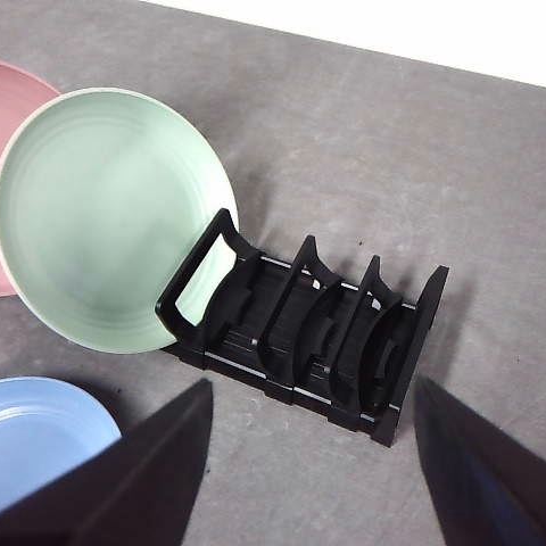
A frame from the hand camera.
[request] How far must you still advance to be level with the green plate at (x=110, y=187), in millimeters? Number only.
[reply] 301
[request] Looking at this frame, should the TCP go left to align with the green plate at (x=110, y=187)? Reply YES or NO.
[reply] YES
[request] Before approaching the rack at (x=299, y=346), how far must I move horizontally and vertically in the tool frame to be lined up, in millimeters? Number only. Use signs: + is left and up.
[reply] (+9, -132)
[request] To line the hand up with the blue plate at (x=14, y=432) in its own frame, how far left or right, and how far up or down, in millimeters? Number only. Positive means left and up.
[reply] (+229, -188)
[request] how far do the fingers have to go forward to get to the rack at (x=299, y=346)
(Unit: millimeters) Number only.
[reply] 256
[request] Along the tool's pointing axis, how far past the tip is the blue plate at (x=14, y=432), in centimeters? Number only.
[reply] 22.2
